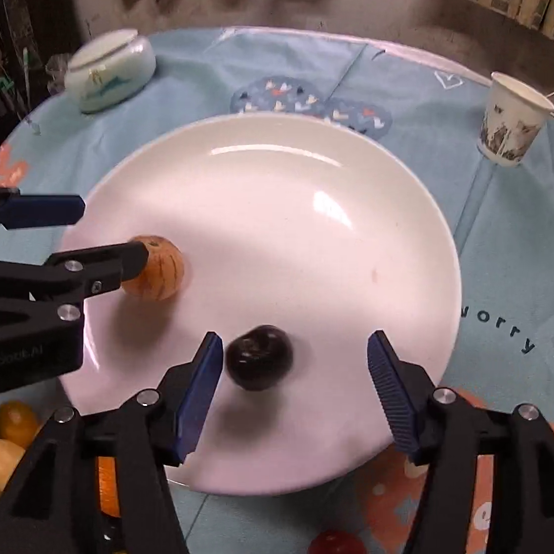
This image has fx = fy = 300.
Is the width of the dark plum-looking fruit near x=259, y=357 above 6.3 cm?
No

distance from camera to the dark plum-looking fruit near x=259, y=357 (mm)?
Approximately 134 mm

